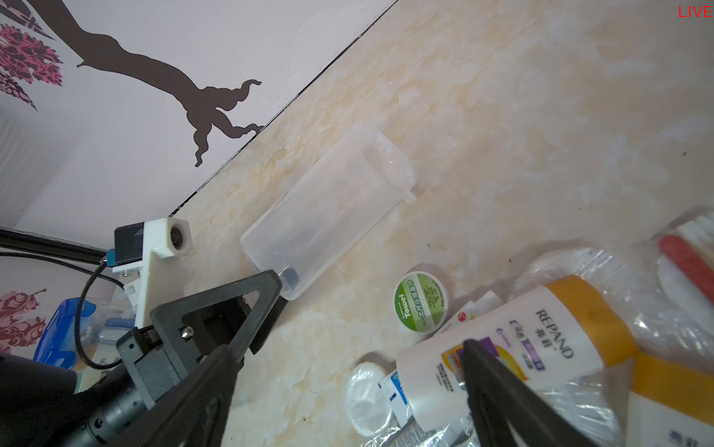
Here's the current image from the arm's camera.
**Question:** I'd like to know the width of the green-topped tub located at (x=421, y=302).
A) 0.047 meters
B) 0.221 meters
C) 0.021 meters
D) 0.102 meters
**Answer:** A) 0.047 meters

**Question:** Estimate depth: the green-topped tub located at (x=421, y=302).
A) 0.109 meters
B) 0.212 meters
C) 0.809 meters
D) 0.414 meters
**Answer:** B) 0.212 meters

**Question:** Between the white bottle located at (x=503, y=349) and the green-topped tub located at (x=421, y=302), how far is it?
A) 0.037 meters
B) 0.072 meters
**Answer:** B) 0.072 meters

